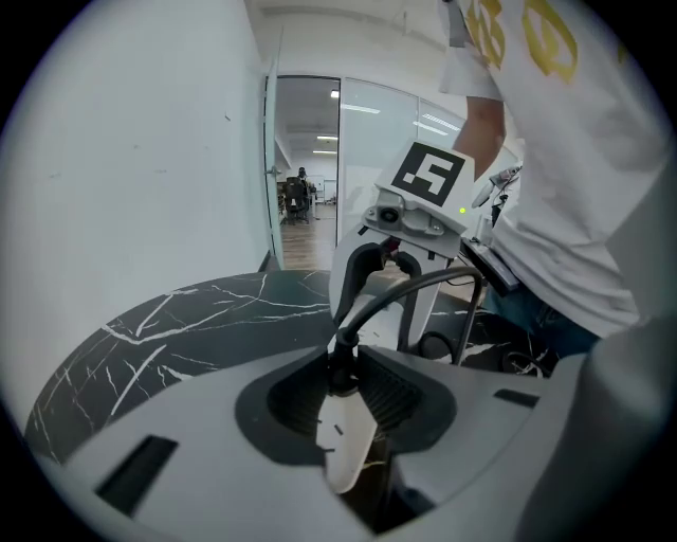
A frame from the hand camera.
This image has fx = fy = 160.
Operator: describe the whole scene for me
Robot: A wrist or gripper camera looks out over a black, white-veined tabletop, with its dark jaws around a black cable or connector. A second gripper with a black-and-white square marker faces it, and a person in a white shirt with yellow lettering stands on the right. Behind them are a white wall, an open door and glass panels, with an office chair visible through the doorway.
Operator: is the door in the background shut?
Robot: No, it's open.
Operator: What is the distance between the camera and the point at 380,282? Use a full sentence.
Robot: The point at 380,282 has a depth from the camera of 25.8 cm.
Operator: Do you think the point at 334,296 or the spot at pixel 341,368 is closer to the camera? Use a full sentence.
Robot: The point at 334,296 and the spot at pixel 341,368 differ in depth, and the closer of them is the spot at pixel 341,368.
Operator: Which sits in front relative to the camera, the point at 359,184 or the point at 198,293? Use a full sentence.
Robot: In the comparison between the point at 359,184 and the point at 198,293, the closer to the camera is the point at 198,293.
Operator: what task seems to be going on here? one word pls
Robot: Handover
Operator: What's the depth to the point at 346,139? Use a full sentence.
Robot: The z-distance from the camera to the point at 346,139 is 145.2 cm.
